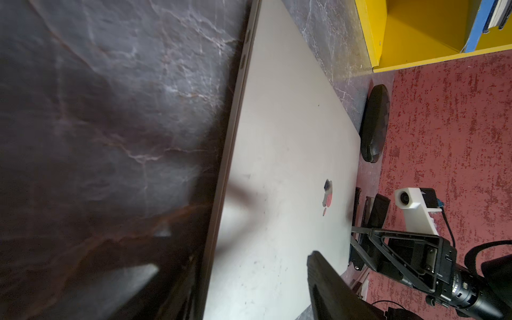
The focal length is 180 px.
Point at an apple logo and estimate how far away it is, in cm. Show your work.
Location: (328, 187)
Opposite edges: (326, 211), (329, 180)
Span in the image = √((329 - 326)² + (211 - 180)²) = 31 px
True span ≈ 3.4 cm
Depth = focal length × true span / span in the image = 180 × 3.4 / 31 = 19.7 cm
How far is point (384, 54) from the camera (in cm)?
39.0
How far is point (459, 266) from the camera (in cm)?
25.3
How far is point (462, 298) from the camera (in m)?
0.237
